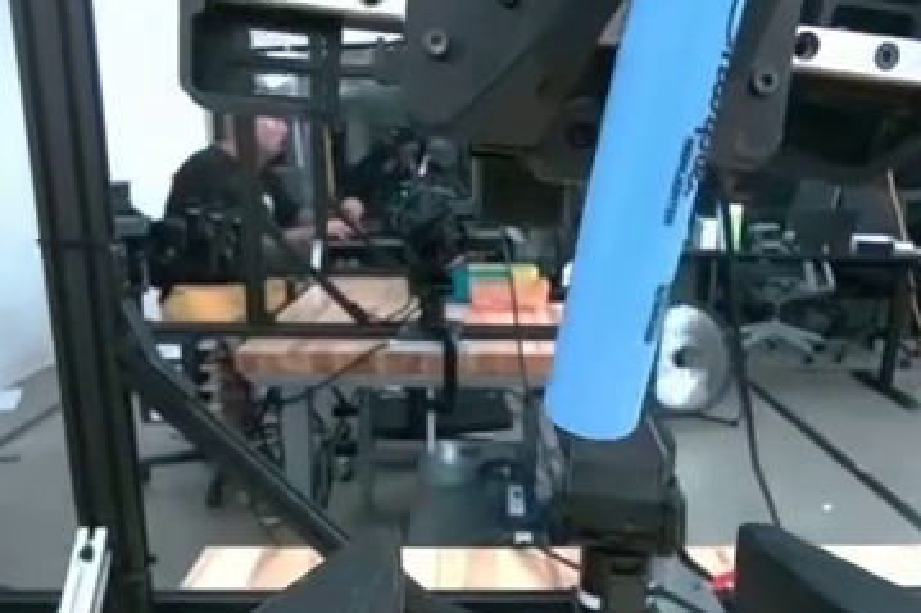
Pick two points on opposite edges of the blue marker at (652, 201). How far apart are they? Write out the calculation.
Actual size ≈ 1.6 cm
Edges: (587, 187), (688, 209)
Size in the image = √((688 - 587)² + (209 - 187)²) = 103 px
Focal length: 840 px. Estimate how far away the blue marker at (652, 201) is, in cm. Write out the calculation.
Distance from the camera = focal length × actual size / size in the image = 840 × 1.6 / 103 = 13.0 cm
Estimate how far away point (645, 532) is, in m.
0.58
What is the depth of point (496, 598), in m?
0.67
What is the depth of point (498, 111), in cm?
16.3
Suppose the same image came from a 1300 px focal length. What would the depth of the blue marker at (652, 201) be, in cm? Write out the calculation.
Distance from the camera = focal length × actual size / size in the image = 1300 × 1.6 / 103 = 20.2 cm
